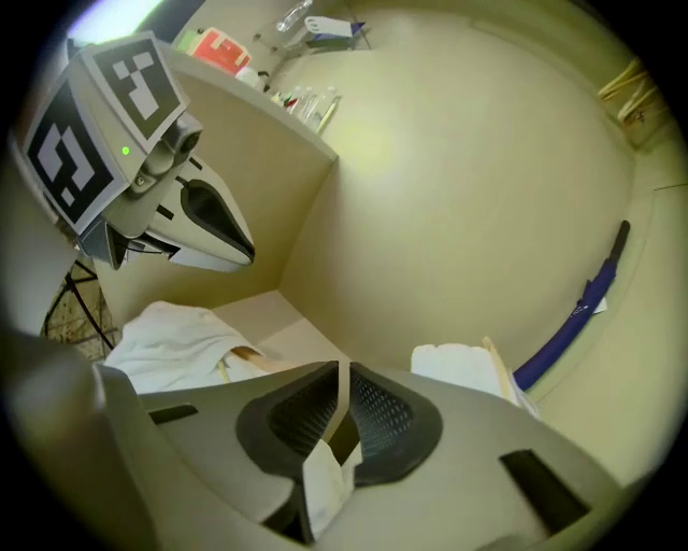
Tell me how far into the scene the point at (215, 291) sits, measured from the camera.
425 mm
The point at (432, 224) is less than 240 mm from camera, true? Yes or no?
No
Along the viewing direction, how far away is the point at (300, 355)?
489 mm
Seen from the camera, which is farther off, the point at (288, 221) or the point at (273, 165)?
The point at (288, 221)
